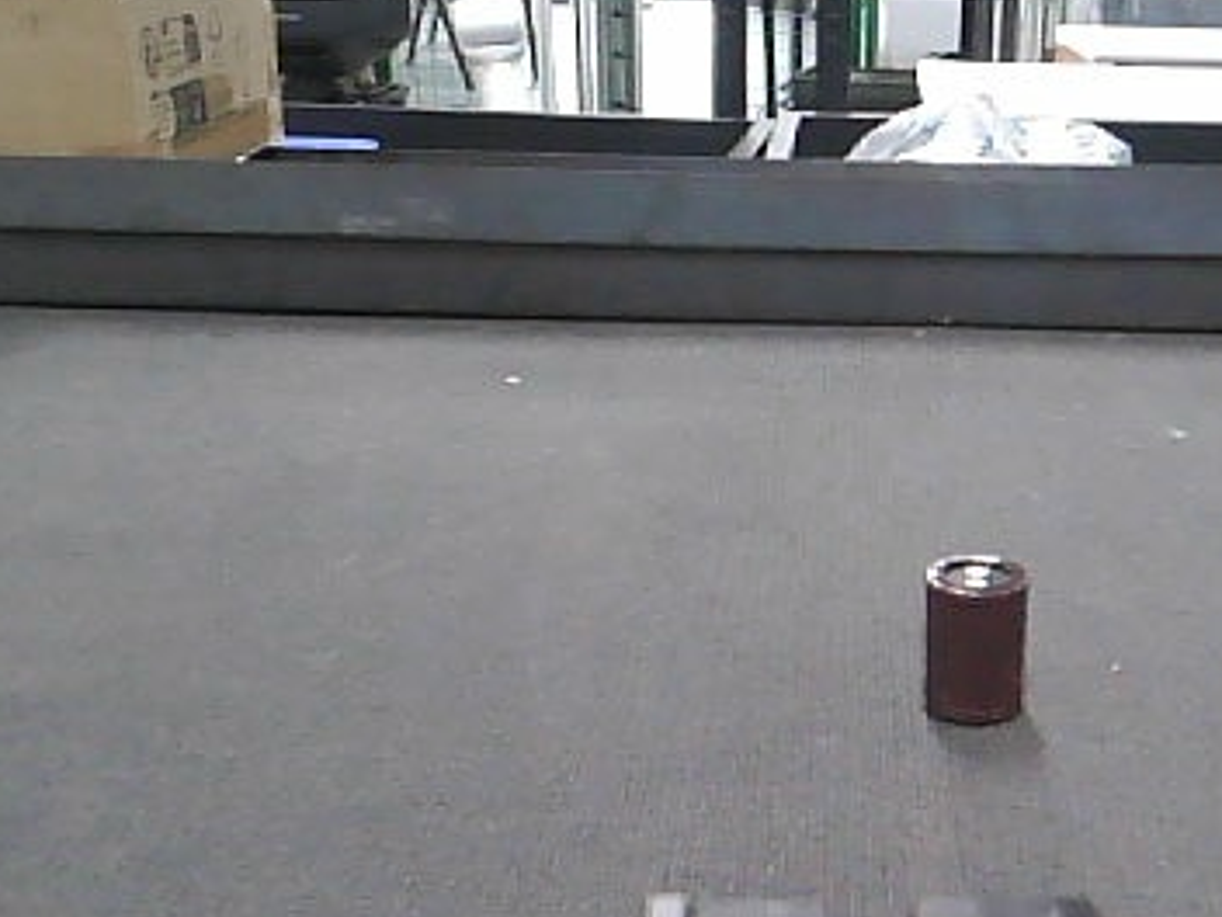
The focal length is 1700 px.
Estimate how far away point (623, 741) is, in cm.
48.3
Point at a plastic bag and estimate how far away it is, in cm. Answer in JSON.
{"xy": [959, 130], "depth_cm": 165.0}
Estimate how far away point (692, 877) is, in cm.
41.9
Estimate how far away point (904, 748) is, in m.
0.480
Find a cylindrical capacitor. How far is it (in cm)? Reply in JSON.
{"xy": [977, 595], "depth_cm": 47.7}
